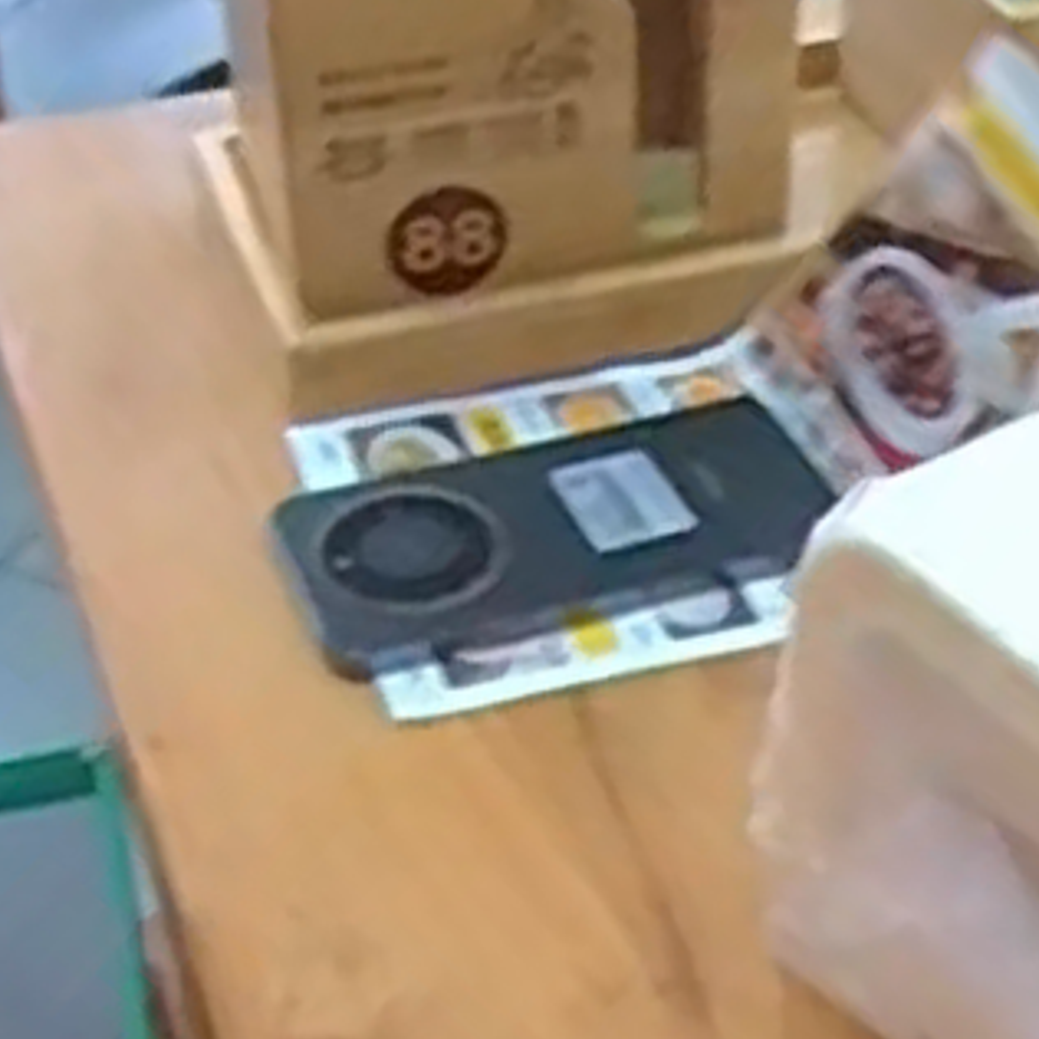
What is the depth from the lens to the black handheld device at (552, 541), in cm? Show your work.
Edges: (301, 606), (832, 491)
Actual span across the view ≈ 15.7 cm
Span in pixels = √((832 - 301)² + (606 - 491)²) = 543 px
Focal length ≈ 2150 px
Distance from the camera = focal length · actual span / span in pixels = 2150 · 15.7 / 543 = 62.2 cm
